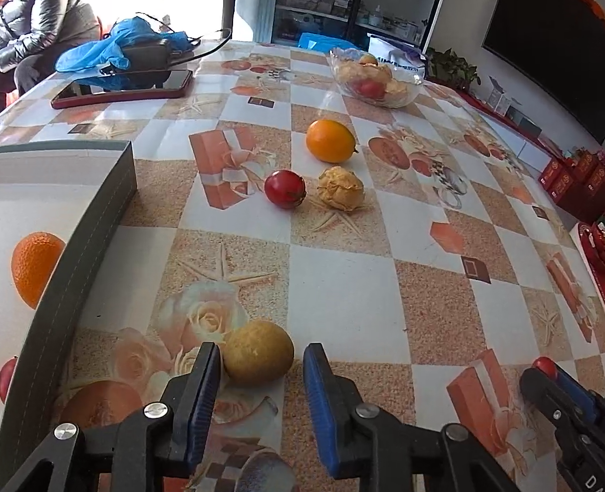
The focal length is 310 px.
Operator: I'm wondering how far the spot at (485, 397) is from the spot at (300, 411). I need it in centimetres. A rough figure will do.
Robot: ~11 centimetres
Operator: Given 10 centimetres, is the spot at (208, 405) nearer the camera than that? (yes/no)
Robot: yes
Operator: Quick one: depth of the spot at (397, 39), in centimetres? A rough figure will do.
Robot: Its depth is about 148 centimetres.
